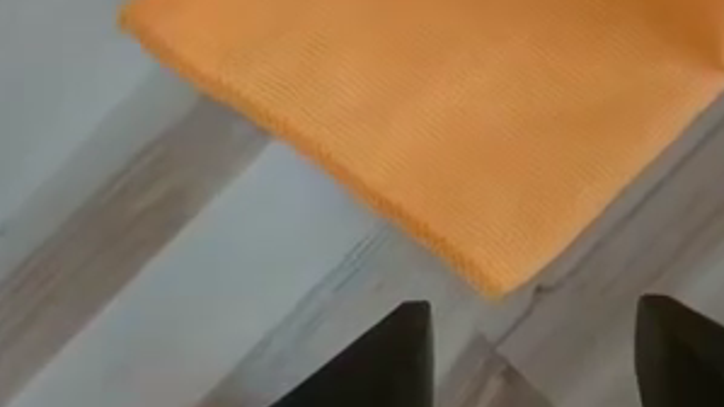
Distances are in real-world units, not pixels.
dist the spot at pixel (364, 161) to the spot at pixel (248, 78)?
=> 45 millimetres
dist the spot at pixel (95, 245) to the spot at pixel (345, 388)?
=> 210 millimetres
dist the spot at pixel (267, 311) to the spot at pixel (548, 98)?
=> 115 millimetres
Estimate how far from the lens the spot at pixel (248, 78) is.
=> 256 millimetres
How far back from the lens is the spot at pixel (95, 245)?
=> 269 millimetres
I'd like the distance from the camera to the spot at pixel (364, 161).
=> 256 millimetres
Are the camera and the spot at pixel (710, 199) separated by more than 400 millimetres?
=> no
